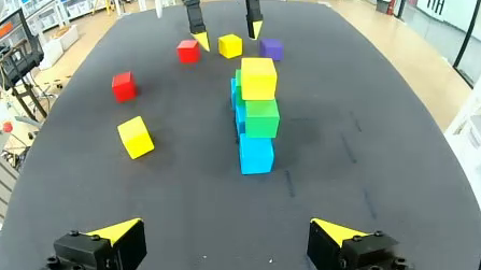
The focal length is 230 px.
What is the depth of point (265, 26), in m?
0.467
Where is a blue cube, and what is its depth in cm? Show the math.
Position in the image: (255, 150)
Edge pixels: (240, 154), (273, 154)
Size in pixels = 273 - 240 = 33 px
Real size ≈ 3.1 cm
Depth = focal length * real size / size in pixels = 230 * 3.1 / 33 = 21.6 cm
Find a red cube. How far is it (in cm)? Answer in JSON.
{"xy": [124, 86], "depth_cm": 29.6}
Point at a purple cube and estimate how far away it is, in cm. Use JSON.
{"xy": [269, 47], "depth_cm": 34.3}
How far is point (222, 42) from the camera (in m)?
0.364
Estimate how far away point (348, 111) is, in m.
0.289
